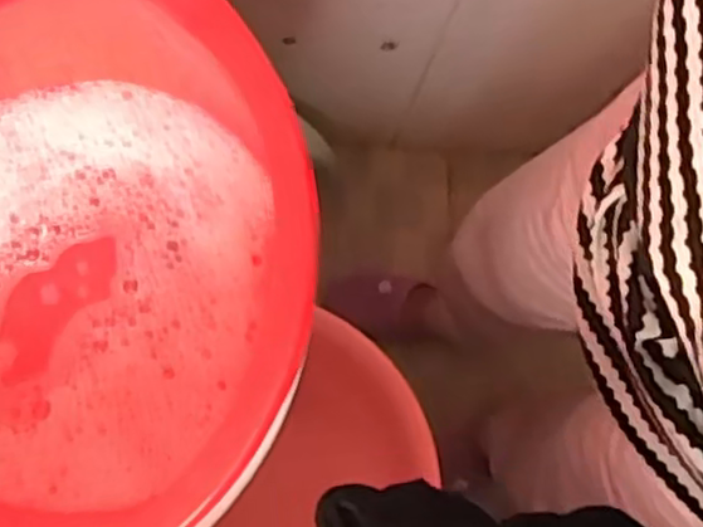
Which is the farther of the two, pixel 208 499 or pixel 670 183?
pixel 208 499

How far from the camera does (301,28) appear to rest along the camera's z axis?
1.016 meters

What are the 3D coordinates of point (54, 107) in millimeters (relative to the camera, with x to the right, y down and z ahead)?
(-207, -109, 565)

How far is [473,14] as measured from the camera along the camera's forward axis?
966 mm

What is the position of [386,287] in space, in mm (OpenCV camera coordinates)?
(53, 37, 1334)

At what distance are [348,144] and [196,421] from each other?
88.0 centimetres

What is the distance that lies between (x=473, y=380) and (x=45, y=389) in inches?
35.91

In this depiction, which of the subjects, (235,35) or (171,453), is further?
(171,453)

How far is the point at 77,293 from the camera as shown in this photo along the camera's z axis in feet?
1.799

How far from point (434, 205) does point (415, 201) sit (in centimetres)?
3.4

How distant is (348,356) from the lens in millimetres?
863

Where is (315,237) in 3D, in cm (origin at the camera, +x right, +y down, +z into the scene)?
(-1.8, -1.3, 41.3)

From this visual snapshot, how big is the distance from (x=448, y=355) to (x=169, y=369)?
2.788ft

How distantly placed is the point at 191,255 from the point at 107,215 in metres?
0.065

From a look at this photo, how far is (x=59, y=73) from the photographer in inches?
22.02

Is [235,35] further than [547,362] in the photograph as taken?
No

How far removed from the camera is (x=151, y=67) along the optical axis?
21.38 inches

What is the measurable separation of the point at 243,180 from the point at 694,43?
36.1 centimetres

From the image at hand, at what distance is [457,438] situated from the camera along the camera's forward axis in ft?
4.423

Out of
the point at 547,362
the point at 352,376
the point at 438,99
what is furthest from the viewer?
the point at 547,362

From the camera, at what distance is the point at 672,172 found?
0.887ft

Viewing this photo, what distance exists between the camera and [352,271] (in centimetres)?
134.0

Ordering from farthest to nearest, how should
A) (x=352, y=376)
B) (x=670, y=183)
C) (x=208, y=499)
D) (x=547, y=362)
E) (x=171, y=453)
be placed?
(x=547, y=362), (x=352, y=376), (x=171, y=453), (x=208, y=499), (x=670, y=183)
